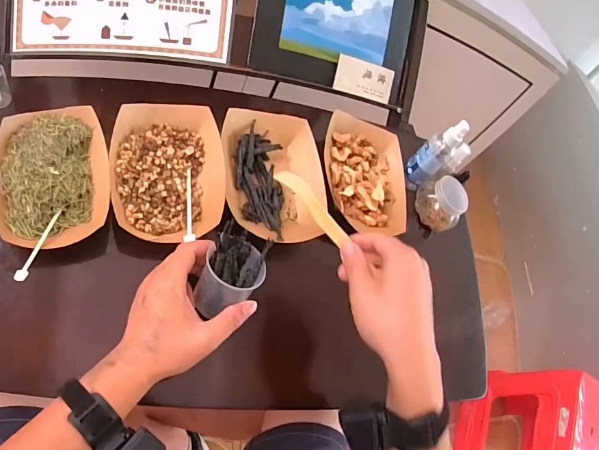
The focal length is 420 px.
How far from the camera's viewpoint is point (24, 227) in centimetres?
34.1

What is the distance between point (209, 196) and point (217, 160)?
0.045 metres

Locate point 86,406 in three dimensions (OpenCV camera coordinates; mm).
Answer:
(-163, 144, 278)

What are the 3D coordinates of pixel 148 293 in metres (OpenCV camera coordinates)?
(-0.128, 0.058, 0.337)

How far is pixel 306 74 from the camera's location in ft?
1.933

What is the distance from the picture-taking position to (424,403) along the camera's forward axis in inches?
11.96

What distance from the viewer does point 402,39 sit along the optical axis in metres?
0.609

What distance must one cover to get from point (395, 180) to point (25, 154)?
0.453 meters

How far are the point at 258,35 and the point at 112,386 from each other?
0.481 meters

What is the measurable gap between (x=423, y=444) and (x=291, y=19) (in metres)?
0.520

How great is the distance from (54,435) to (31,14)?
1.684 ft

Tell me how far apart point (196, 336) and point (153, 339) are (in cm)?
3.7

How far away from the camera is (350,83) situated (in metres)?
0.614

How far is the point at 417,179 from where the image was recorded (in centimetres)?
57.3

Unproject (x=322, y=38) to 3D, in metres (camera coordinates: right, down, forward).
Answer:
(0.053, -0.264, 0.567)

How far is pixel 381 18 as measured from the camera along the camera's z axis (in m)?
0.584

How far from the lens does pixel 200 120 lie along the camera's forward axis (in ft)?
1.565

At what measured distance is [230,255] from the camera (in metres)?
0.364

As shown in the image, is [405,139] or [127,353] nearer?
[127,353]
